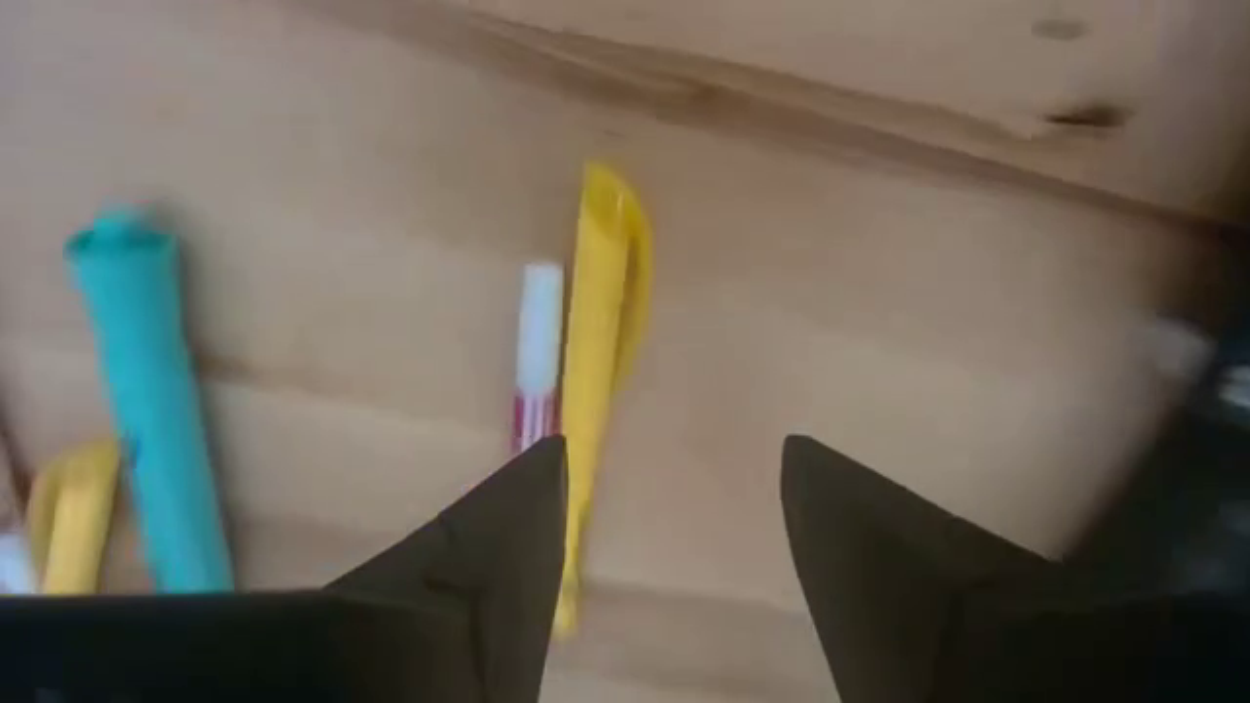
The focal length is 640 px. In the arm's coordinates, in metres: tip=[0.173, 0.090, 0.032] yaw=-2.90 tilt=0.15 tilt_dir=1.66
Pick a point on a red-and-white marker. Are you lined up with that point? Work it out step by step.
Red-and-white marker: at (536, 352)
Spot straight below the gripper: (669, 342)
Offset right in the picture ≈ -0.031 m
Offset up in the picture ≈ -0.002 m
Picture right, in the arm's axes = (cos(yaw), sin(yaw)) = (cos(-2.90), sin(-2.90)) = (-0.971, -0.239)
Picture up, in the arm's axes = (-sin(yaw), cos(yaw)) = (0.239, -0.971)
Move = offset right × picture right + offset up × picture up = -0.031 × (-0.971, -0.239) + (-0.002) × (0.239, -0.971) = (0.030, 0.009) m
Target = tip + move = (0.173, 0.090) + (0.030, 0.009) = (0.203, 0.099) m
Distance to move = √(0.030² + 0.009²) = 0.031 m
Lined up (within 0.02 m)? 0.031 ≥ 0.02, so no
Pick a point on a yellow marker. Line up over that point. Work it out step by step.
Yellow marker: at (600, 334)
Spot straight below the gripper: (669, 342)
Offset right in the picture ≈ -0.016 m
Offset up in the picture ≈ 0.006 m
Picture right, in the arm's axes = (cos(yaw), sin(yaw)) = (cos(-2.90), sin(-2.90)) = (-0.971, -0.239)
Picture up, in the arm's axes = (-sin(yaw), cos(yaw)) = (0.239, -0.971)
Move = offset right × picture right + offset up × picture up = -0.016 × (-0.971, -0.239) + 0.006 × (0.239, -0.971) = (0.017, -0.002) m
Target = tip + move = (0.173, 0.090) + (0.017, -0.002) = (0.190, 0.088) m
Distance to move = √(0.017² + (-0.002)²) = 0.017 m
Lined up to begin with (within 0.02 m)? 0.017 < 0.02, so yes
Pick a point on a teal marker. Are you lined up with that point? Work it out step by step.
Teal marker: at (149, 391)
Spot straight below the gripper: (669, 342)
Offset right in the picture ≈ -0.116 m
Offset up in the picture ≈ -0.005 m
Picture right, in the arm's axes = (cos(yaw), sin(yaw)) = (cos(-2.90), sin(-2.90)) = (-0.971, -0.239)
Picture up, in the arm's axes = (-sin(yaw), cos(yaw)) = (0.239, -0.971)
Move = offset right × picture right + offset up × picture up = -0.116 × (-0.971, -0.239) + (-0.005) × (0.239, -0.971) = (0.111, 0.033) m
Target = tip + move = (0.173, 0.090) + (0.111, 0.033) = (0.284, 0.123) m
Distance to move = √(0.111² + 0.033²) = 0.116 m
Lined up (within 0.02 m)? 0.116 ≥ 0.02, so no
